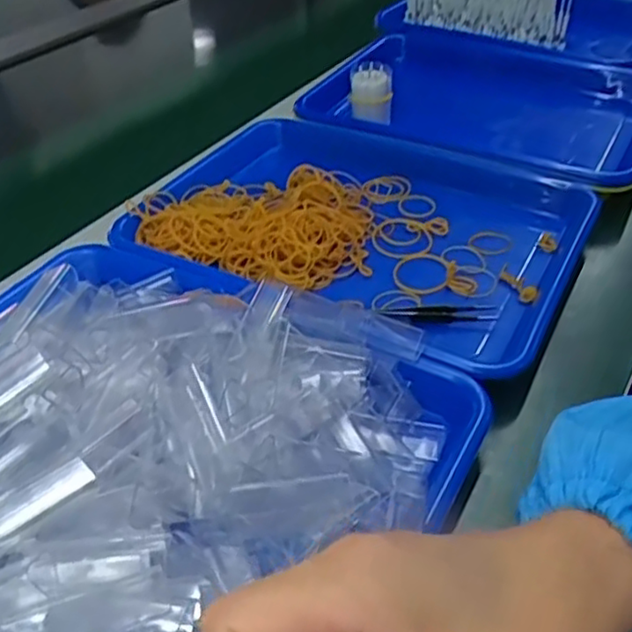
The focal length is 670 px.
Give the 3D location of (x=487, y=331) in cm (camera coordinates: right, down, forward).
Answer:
(11.7, 1.1, 45.8)

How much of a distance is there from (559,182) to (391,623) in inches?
18.39

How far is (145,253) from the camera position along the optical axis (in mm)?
493

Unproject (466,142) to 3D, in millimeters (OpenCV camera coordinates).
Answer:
(133, -154, 593)

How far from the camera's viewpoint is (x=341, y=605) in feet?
0.589

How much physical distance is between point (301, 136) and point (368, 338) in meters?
0.293

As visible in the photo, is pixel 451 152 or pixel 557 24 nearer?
pixel 451 152

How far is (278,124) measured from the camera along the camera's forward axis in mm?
636

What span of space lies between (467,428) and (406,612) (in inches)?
7.83

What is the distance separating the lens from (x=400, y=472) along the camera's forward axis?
14.08 inches

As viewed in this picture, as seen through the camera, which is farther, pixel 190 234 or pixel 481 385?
pixel 190 234

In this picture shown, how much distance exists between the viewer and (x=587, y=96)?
736 millimetres

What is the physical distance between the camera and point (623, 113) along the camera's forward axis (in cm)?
72.8

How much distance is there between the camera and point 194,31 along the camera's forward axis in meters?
2.660

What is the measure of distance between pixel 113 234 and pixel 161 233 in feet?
0.126

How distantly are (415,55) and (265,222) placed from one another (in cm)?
39.9

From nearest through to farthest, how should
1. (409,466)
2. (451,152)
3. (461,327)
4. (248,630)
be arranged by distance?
(248,630) < (409,466) < (461,327) < (451,152)

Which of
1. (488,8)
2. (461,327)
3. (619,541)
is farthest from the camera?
(488,8)

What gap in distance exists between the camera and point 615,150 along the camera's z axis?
2.231 ft

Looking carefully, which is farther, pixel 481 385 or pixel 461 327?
pixel 461 327

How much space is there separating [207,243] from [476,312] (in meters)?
0.204

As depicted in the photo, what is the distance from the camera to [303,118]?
25.60 inches

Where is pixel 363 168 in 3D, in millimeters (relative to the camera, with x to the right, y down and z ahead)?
(42, -132, 602)
